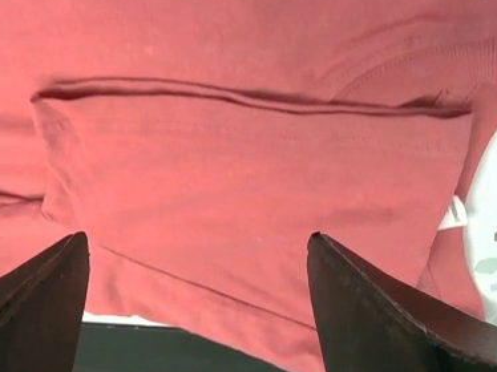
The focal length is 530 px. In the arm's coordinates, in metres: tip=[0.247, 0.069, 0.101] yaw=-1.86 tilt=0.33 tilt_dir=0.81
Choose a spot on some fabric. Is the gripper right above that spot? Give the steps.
Fabric: at (201, 60)
Going straight down, the gripper lands at: (267, 77)
Gap right in the image ≈ -0.028 m
Gap up in the image ≈ 0.004 m
Image right, in the arm's axes = (cos(yaw), sin(yaw)) = (cos(-1.86), sin(-1.86)) = (-0.285, -0.958)
Image up, in the arm's axes = (-sin(yaw), cos(yaw)) = (0.958, -0.285)
Move = gap right × image right + gap up × image up = -0.028 × (-0.285, -0.958) + 0.004 × (0.958, -0.285) = (0.012, 0.026) m
New position = tip + move = (0.247, 0.069) + (0.012, 0.026) = (0.259, 0.095) m
Length of the move = √(0.012² + 0.026²) = 0.029 m
Lined up (within 0.02 m)? 0.029 ≥ 0.02, so no
